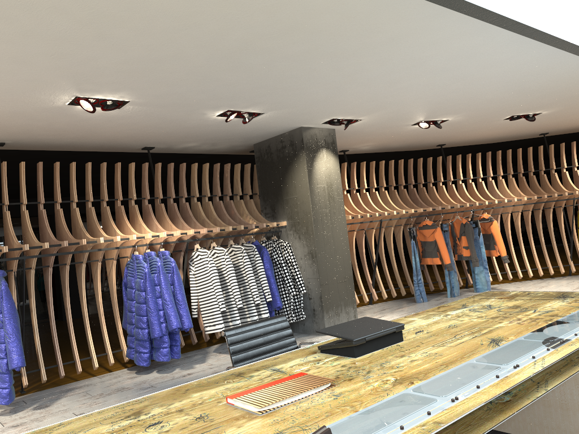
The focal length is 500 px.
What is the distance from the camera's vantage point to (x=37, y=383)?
18.9 ft

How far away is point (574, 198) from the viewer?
890 cm

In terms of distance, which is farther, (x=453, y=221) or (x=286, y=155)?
(x=453, y=221)

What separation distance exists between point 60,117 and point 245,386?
4.02m

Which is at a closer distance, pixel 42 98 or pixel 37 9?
pixel 37 9

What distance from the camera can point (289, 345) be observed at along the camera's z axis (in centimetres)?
300

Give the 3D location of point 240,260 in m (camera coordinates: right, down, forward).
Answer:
(-0.63, 0.66, 6.35)

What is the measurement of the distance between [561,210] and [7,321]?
9178mm

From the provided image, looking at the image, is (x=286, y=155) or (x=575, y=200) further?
(x=575, y=200)

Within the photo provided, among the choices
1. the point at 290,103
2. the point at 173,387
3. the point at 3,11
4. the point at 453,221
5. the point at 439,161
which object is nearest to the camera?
the point at 173,387

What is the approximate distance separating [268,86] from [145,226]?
2.58m

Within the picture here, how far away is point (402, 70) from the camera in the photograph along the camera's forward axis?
476cm

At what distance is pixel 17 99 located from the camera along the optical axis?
4.32 metres

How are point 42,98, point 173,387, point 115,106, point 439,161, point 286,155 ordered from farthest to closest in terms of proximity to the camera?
point 439,161 → point 286,155 → point 115,106 → point 42,98 → point 173,387

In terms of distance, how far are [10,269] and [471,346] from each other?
5.05 metres

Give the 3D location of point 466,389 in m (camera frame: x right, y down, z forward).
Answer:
(0.59, 0.61, 1.68)

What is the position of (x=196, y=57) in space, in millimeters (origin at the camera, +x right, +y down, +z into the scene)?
(-715, -1157, 3853)

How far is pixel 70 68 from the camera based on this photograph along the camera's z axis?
377 cm

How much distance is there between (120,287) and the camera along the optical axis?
13.1 meters

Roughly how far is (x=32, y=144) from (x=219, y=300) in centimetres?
291

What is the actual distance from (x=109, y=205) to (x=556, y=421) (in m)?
11.8

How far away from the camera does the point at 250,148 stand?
788cm

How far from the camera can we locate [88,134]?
229 inches
